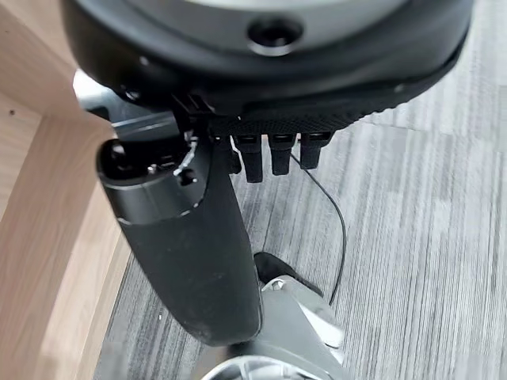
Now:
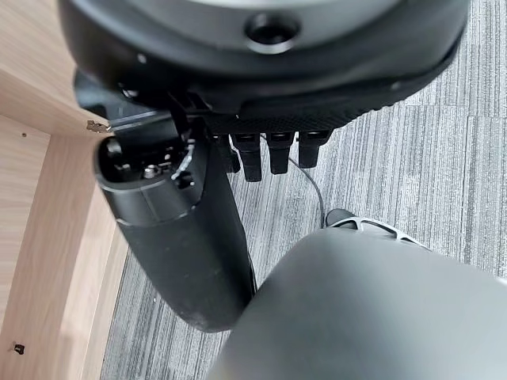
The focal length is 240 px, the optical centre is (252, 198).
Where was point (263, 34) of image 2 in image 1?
on the gripper
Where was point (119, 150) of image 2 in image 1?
on the gripper
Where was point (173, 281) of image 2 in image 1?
on the gripper
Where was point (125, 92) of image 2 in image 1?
on the gripper
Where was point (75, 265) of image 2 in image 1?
[65, 274]
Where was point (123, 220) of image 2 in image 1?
on the gripper
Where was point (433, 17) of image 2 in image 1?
on the gripper
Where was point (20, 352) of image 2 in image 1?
out of view
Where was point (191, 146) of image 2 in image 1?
on the gripper
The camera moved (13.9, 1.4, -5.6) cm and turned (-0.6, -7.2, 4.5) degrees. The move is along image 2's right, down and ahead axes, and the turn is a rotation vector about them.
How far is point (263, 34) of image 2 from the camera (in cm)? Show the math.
Same point in image 1: it moves with the camera, so can't triangulate
Estimated depth ~ 4.4 cm
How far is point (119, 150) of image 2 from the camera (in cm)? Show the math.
Same point in image 1: it moves with the camera, so can't triangulate
Estimated depth ~ 6.2 cm
